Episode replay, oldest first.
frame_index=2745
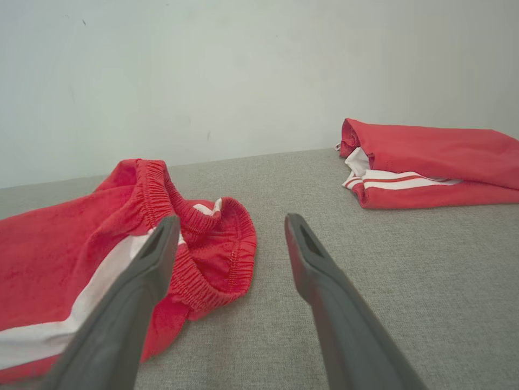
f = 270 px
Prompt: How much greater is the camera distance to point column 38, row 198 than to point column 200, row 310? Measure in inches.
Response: 7.4

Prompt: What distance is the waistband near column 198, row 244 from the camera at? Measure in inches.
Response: 8.4

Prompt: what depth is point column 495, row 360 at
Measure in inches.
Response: 5.6

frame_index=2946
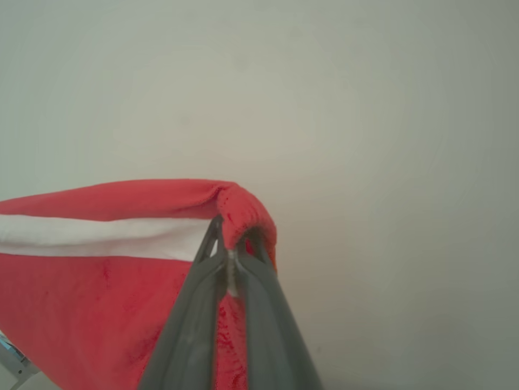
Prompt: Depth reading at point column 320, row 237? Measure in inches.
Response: 11.9

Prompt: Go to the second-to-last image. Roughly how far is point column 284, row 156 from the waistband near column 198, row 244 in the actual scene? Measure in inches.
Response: 9.6

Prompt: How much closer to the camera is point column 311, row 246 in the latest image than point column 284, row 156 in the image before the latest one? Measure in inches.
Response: 4.2

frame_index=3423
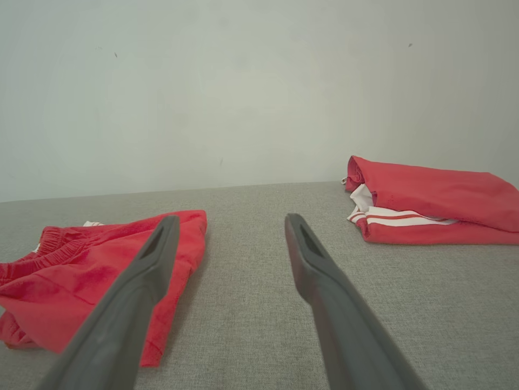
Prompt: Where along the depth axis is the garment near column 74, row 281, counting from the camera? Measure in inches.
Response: 7.1

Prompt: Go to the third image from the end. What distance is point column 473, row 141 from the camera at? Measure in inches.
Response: 13.3

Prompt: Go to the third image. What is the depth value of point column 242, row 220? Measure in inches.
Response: 13.6

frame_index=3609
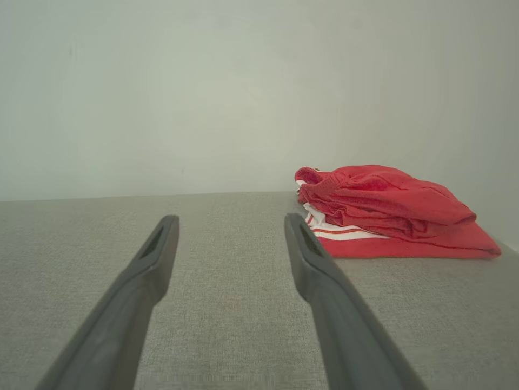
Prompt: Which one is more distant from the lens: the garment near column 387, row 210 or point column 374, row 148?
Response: point column 374, row 148

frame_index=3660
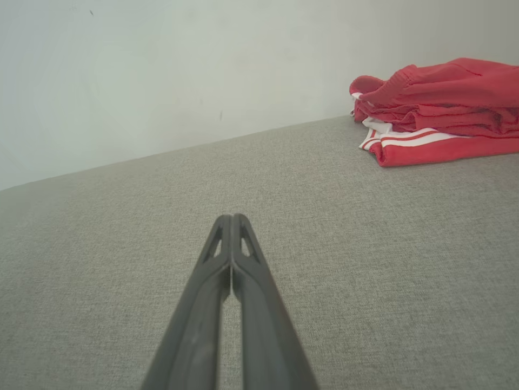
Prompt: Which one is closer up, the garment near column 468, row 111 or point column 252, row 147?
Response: garment near column 468, row 111

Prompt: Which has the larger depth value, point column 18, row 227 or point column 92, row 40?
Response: point column 92, row 40

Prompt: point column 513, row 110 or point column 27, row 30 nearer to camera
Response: point column 513, row 110

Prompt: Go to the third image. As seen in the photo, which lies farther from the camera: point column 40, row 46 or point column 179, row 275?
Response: point column 40, row 46

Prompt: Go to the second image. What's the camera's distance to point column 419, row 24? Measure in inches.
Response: 8.2

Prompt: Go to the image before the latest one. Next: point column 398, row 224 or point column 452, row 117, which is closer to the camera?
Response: point column 398, row 224

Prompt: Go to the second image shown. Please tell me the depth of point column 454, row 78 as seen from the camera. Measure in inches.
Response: 8.4

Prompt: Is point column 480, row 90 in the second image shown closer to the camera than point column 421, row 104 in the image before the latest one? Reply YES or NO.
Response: YES

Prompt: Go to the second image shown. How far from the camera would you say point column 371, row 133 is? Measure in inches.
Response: 9.7

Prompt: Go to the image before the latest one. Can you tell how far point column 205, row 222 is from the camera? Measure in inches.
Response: 13.9

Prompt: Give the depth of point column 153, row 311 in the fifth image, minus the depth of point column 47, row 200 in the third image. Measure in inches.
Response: -10.3

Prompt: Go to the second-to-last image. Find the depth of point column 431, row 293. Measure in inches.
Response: 9.8

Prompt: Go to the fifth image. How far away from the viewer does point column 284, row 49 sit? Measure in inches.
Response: 21.3

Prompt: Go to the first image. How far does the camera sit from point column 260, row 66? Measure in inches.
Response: 21.1

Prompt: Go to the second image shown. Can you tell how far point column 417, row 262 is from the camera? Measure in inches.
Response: 10.7

